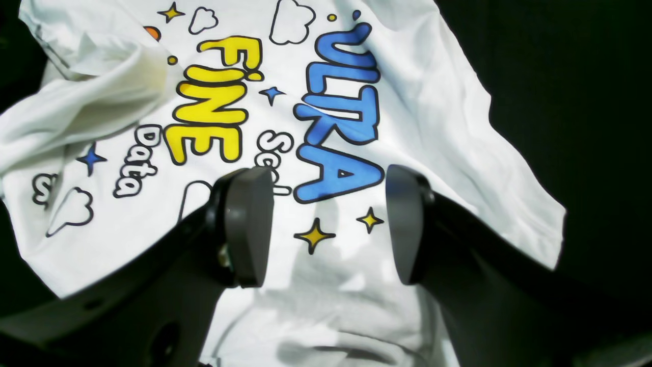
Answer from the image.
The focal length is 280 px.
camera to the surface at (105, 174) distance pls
23.6 cm

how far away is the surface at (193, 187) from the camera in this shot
23.5 cm

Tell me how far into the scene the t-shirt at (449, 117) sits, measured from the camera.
24.7 cm

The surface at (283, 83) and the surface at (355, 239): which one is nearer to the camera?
the surface at (355, 239)

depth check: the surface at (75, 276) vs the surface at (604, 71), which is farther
the surface at (604, 71)

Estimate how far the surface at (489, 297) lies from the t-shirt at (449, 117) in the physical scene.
21.5 cm

